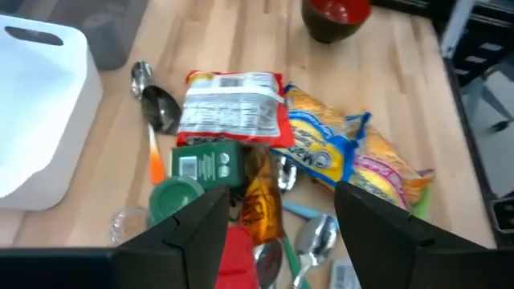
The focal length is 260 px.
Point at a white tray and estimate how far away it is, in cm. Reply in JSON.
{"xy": [50, 83], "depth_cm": 33.8}
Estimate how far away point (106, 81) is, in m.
0.357
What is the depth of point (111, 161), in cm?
31.3
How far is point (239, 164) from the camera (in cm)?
29.4
